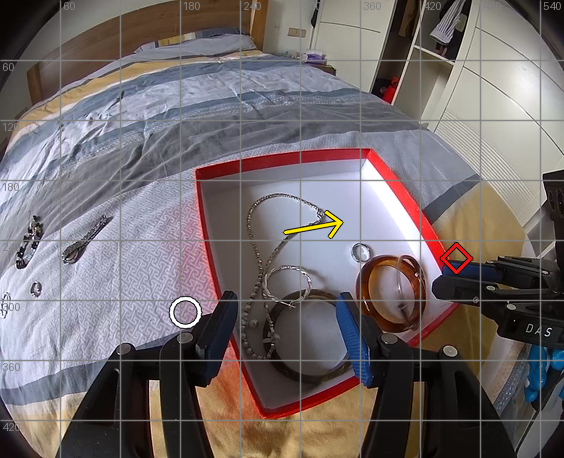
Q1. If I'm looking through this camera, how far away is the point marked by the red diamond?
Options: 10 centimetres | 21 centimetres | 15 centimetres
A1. 21 centimetres

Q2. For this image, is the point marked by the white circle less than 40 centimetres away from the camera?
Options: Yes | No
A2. Yes

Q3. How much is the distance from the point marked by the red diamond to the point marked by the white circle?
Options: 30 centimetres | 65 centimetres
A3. 30 centimetres

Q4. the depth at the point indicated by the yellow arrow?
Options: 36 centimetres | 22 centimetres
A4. 22 centimetres

